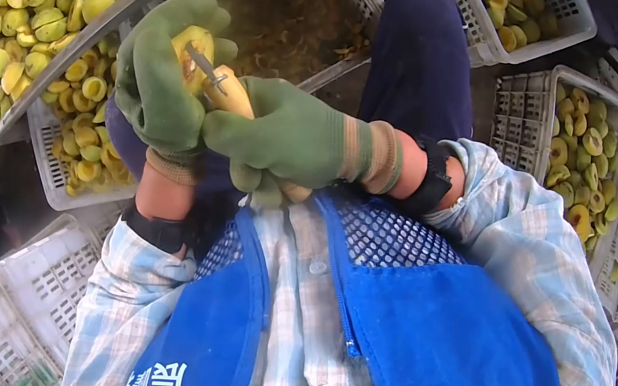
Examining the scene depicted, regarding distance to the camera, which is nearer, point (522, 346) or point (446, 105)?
point (522, 346)

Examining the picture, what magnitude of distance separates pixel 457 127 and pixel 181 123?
0.310 meters

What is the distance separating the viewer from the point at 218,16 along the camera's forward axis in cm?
20.1

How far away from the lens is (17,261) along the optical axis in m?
0.395

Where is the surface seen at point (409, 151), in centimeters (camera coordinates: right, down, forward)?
(7.4, -3.0, 22.5)

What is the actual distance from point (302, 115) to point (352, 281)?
10.5 cm

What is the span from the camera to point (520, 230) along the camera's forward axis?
21.3cm

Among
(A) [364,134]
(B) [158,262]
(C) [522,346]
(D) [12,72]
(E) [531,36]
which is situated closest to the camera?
(C) [522,346]

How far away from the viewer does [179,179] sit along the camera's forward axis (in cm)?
23.8

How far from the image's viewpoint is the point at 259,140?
0.647 ft

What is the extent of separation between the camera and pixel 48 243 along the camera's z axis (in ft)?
1.617

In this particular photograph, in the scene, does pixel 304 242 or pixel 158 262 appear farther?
pixel 158 262

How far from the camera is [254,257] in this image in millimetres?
210

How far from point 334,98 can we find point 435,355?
0.684 meters

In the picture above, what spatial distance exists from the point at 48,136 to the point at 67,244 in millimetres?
294

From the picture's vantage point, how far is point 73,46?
33.1cm

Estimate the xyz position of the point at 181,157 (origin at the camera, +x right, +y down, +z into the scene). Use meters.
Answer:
(-0.099, -0.028, 0.234)

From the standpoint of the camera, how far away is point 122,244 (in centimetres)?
24.9

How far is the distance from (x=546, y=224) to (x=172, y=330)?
29.0 centimetres

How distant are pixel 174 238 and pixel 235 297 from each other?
0.372ft

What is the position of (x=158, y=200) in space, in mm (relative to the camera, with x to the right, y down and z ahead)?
(-126, 6, 247)

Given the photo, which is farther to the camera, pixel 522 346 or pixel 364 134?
pixel 364 134

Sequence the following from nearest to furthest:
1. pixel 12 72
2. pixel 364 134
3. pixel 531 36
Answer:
pixel 364 134
pixel 12 72
pixel 531 36
